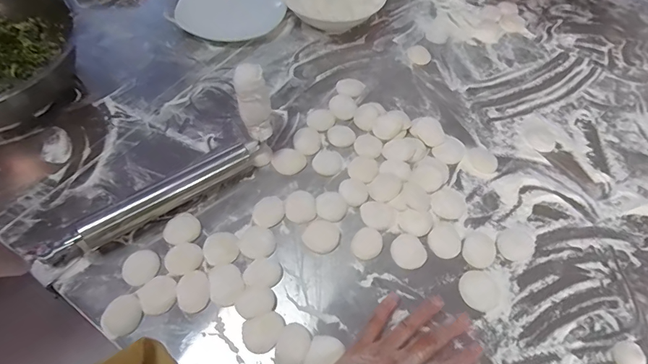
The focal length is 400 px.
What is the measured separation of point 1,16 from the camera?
0.653m

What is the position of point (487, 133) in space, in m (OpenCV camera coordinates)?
(0.234, -0.070, 0.576)

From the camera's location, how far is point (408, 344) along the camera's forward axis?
15.23 inches

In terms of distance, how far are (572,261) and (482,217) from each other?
109 mm

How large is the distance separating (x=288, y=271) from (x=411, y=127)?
26.5 centimetres

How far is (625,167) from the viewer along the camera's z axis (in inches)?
21.71

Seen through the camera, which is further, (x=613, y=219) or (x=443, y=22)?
(x=443, y=22)

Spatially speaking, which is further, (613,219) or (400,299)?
(613,219)

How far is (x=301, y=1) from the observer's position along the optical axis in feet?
2.156

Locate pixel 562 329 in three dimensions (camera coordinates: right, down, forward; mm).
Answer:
(252, 156, 426)

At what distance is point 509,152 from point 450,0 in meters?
0.359

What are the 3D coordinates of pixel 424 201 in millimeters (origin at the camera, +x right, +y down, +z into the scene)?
(125, 25, 499)

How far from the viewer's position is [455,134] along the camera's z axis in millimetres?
571

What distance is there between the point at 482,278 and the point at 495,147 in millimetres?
200

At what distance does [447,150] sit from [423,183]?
0.068 metres

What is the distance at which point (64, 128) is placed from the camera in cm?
56.8

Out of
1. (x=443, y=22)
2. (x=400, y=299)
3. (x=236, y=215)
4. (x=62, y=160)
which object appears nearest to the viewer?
(x=400, y=299)

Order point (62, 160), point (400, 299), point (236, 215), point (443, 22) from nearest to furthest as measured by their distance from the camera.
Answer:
point (400, 299), point (236, 215), point (62, 160), point (443, 22)

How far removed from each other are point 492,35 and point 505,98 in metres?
0.154

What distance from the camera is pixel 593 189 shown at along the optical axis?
527 mm

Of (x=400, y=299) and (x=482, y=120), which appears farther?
(x=482, y=120)

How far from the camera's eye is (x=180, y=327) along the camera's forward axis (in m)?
0.418

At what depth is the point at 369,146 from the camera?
54.9 centimetres
